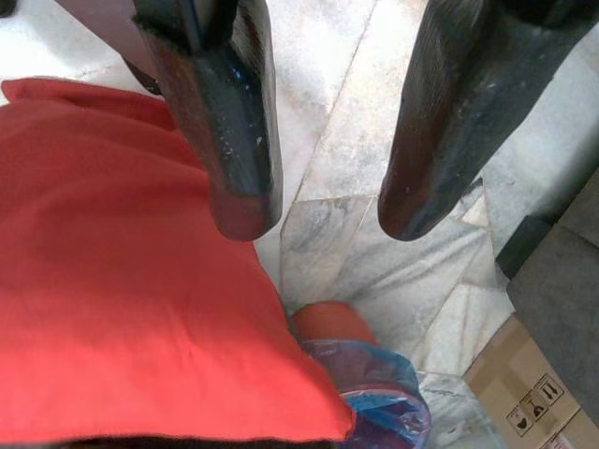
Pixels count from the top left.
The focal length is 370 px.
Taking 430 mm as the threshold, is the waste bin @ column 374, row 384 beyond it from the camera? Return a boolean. true
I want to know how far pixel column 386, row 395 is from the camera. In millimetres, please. 571
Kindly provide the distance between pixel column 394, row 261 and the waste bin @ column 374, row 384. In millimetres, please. 296
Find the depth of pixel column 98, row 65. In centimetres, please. 52.5
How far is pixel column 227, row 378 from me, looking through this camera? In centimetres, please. 23.6
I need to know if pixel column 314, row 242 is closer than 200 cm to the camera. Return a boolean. true
